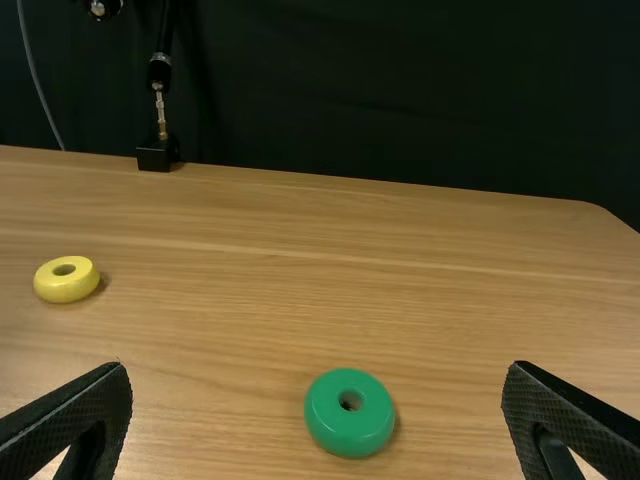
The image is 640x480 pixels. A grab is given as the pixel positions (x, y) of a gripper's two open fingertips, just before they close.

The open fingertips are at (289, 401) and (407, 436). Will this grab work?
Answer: Yes

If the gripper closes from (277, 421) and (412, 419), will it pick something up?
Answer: Yes

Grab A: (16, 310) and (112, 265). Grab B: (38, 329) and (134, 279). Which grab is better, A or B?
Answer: A

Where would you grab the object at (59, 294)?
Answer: [[21, 298], [112, 273]]

